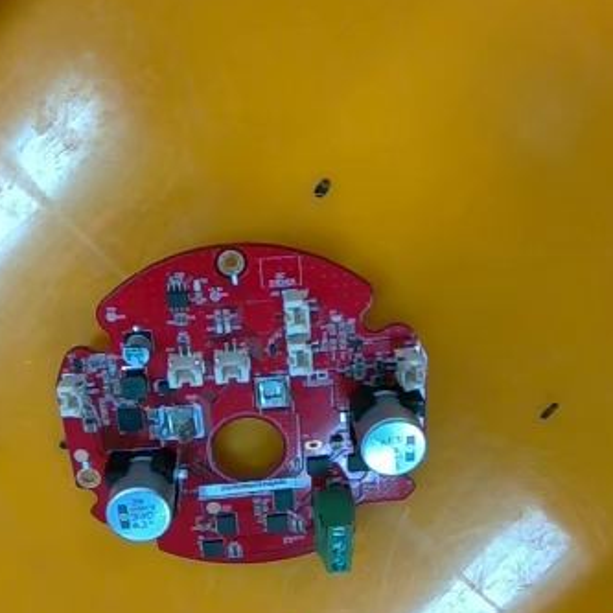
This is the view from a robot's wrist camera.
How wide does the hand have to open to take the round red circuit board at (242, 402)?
9 centimetres
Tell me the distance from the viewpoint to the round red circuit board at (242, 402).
18 centimetres
